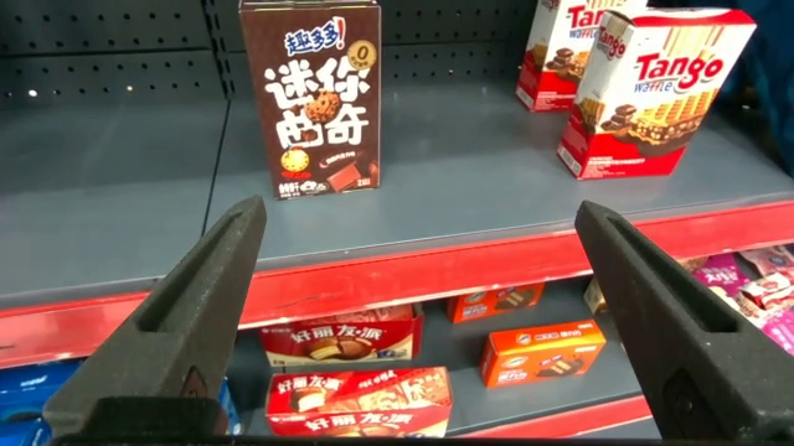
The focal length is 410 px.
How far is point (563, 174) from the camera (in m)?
0.324
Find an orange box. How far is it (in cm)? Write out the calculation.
Position in the image: (542, 351)
Endpoints: (482, 361), (606, 342)
Apparent span = √((606 - 482)² + (361 - 342)²) = 125 px
Physical span ≈ 15.6 cm
Distance from the camera = focal length × physical span / apparent span = 410 × 15.6 / 125 = 51.2 cm
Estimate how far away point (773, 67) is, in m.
0.337
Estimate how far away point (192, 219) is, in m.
0.296
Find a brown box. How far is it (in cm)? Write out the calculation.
Position in the image: (310, 93)
Endpoints: (257, 99), (380, 99)
Apparent span = 380 - 257 = 123 px
Physical span ≈ 7.8 cm
Distance from the camera = focal length × physical span / apparent span = 410 × 7.8 / 123 = 26.0 cm
